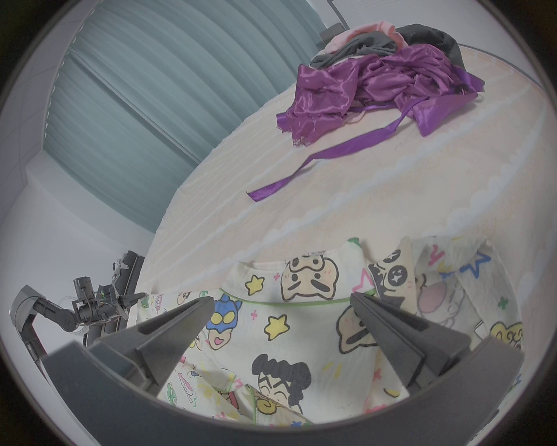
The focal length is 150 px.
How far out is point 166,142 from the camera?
117.5 cm

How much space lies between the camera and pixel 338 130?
0.21 m

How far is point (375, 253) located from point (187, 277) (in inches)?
12.46

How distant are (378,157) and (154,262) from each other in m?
0.80

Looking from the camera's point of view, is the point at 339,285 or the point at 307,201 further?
the point at 307,201

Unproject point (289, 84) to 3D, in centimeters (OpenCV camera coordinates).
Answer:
(9.5, -119.7, 101.0)

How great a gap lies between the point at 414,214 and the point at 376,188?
4.4 cm

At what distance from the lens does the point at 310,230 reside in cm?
15.1

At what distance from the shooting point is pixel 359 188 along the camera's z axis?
139 mm

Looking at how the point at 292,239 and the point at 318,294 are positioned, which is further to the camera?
the point at 292,239

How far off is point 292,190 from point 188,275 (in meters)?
0.26

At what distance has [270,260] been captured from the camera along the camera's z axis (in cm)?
16.3

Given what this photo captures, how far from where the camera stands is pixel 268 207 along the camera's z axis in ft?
0.70

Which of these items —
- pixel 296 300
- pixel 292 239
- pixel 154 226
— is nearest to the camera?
pixel 296 300

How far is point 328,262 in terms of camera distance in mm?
113

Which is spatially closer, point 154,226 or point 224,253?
point 224,253

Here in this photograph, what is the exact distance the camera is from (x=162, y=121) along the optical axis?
3.364 ft

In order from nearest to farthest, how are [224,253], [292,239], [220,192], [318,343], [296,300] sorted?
[318,343] → [296,300] → [292,239] → [224,253] → [220,192]

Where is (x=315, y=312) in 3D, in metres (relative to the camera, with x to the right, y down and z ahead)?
(0.027, 0.065, 0.100)

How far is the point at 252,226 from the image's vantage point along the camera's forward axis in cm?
21.5

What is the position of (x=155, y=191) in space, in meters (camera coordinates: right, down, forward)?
(-1.539, -0.405, 1.547)

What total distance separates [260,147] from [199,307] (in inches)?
15.27

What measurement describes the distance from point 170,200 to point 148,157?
0.62 metres
